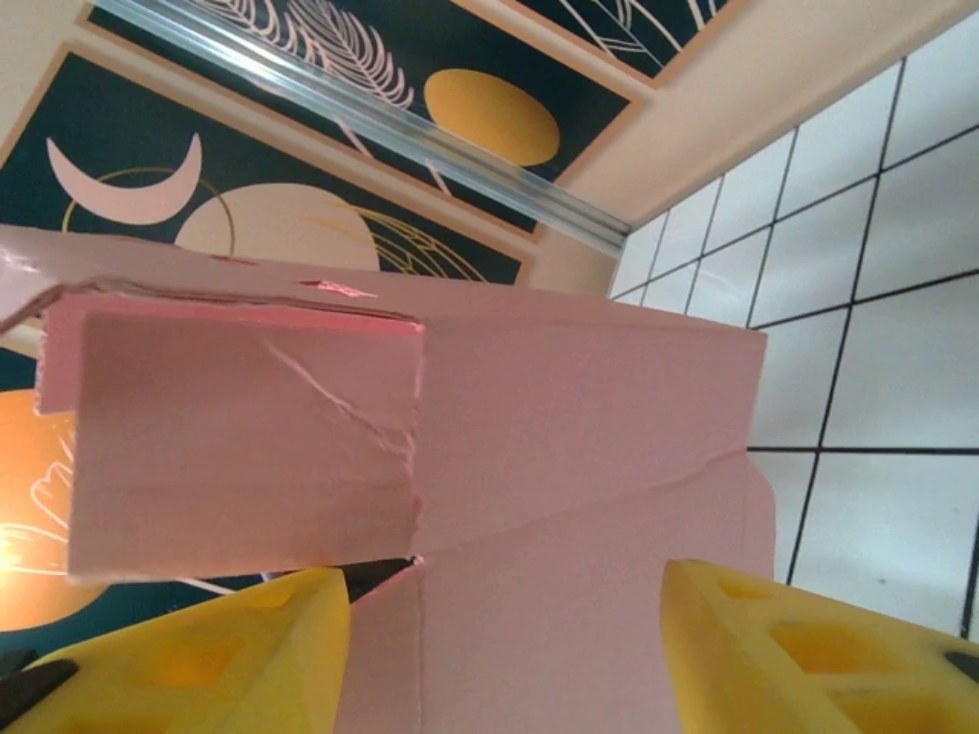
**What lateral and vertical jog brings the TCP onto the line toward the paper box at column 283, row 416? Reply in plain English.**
1.3 inches left and 1.0 inches up to line up with the paper box.

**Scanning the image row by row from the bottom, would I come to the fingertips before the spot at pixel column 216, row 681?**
No.

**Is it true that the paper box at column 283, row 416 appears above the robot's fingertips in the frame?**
Yes.

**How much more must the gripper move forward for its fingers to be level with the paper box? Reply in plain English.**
Something like 0.4 inches.

